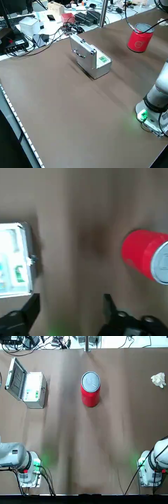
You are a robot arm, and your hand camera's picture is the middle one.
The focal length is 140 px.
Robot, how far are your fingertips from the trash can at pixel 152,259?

about 387 millimeters

